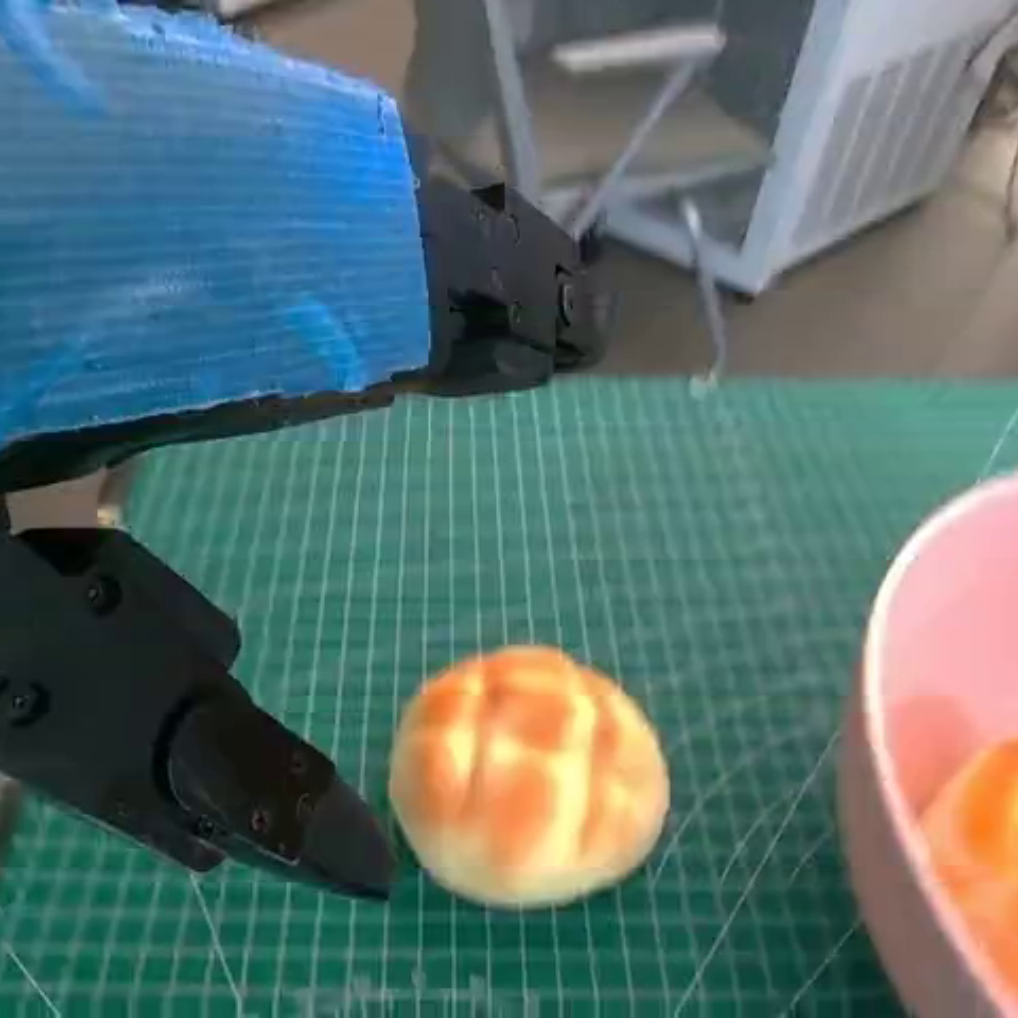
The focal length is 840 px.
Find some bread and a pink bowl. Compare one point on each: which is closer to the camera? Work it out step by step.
Bread: at (529, 768), depth ≈ 21.7 cm
Pink bowl: at (991, 635), depth ≈ 24.5 cm
Compare the depths: 21.7 < 24.5
Answer: bread
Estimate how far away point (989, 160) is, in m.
1.89
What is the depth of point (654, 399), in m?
0.39
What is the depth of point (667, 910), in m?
0.24
